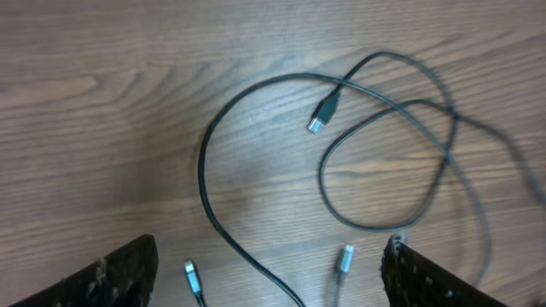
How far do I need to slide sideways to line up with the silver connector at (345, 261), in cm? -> 7.7 cm to the right
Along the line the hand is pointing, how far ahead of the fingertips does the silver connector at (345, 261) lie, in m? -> 0.143 m
